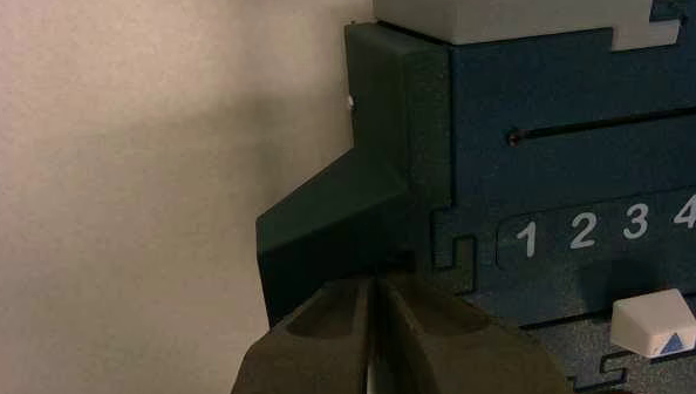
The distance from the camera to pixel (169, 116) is 143 mm.
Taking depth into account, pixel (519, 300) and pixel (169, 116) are 108 mm apart.
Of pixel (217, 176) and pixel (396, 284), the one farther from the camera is pixel (217, 176).
